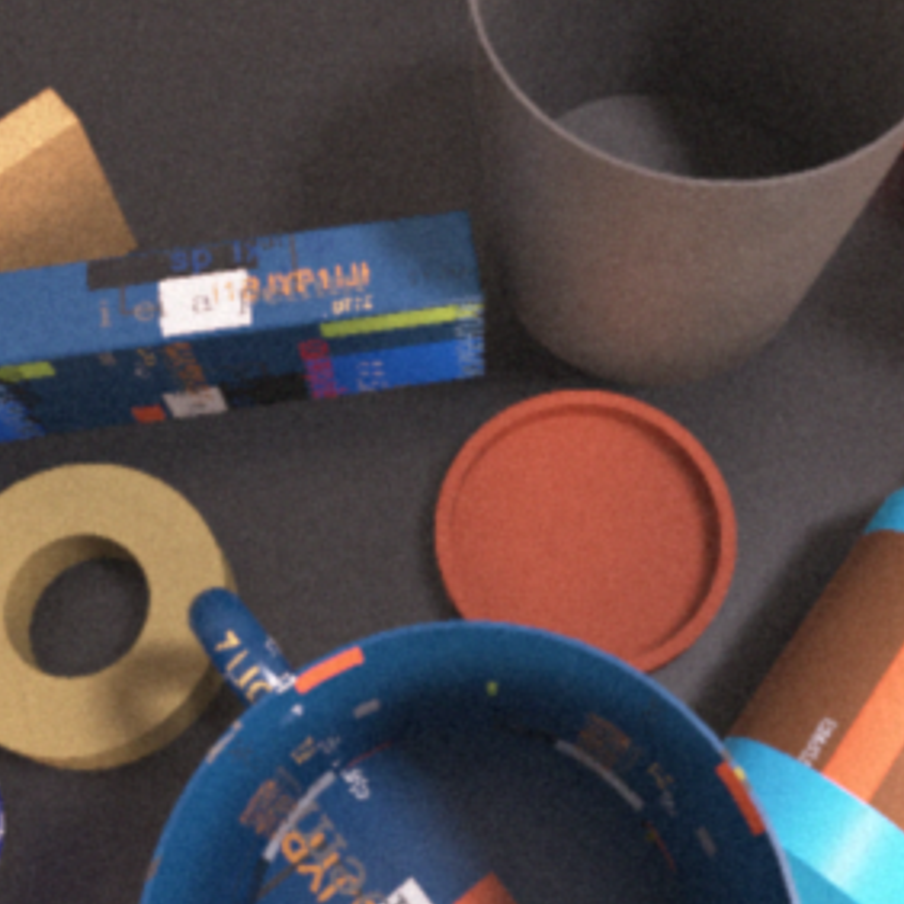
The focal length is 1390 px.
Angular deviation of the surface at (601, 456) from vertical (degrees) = 90
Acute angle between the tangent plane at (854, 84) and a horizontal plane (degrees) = 87
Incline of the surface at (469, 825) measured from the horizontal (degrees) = 0
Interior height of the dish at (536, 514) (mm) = 8
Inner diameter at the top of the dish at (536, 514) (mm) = 62
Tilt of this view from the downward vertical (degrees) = 20
